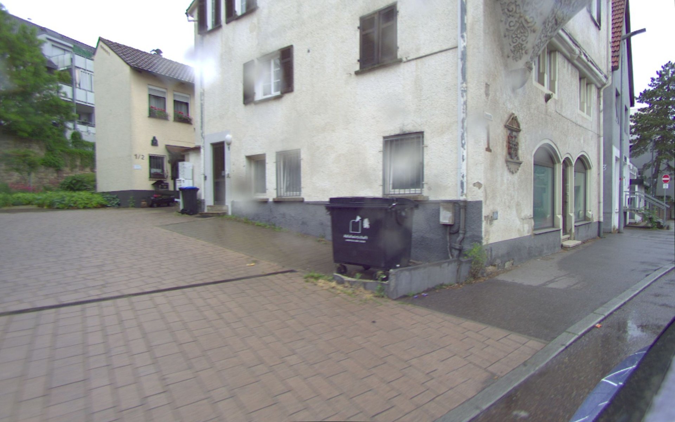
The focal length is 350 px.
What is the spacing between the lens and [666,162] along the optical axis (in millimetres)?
46717

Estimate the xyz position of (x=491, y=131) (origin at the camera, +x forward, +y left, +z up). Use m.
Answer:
(6.62, -3.00, 1.37)

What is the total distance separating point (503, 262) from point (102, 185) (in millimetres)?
19126

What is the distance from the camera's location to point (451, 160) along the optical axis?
6792 millimetres

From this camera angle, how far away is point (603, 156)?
1277cm

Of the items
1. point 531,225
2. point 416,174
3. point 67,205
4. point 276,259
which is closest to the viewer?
point 276,259

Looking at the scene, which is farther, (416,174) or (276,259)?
(416,174)

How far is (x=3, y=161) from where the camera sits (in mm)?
22861

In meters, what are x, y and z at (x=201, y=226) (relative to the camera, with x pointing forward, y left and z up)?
(9.47, 3.56, -0.50)

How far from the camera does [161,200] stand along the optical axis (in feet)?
52.9

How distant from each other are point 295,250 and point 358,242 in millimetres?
2328

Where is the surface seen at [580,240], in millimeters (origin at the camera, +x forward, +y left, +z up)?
(10369, -7360, -947)

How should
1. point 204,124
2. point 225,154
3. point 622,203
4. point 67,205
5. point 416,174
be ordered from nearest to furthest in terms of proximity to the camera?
1. point 416,174
2. point 225,154
3. point 204,124
4. point 67,205
5. point 622,203

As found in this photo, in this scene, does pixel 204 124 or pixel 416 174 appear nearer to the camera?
pixel 416 174

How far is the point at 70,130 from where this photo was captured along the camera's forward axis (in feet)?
97.4

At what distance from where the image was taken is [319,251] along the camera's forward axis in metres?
7.35

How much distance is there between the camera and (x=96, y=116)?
18.4 meters

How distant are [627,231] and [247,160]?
15.5 metres

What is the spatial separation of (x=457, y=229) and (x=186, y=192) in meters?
8.90

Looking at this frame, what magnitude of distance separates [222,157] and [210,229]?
325cm

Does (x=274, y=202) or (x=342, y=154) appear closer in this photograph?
(x=342, y=154)

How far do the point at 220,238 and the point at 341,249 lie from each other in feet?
12.2

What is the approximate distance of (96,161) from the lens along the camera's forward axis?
61.0ft
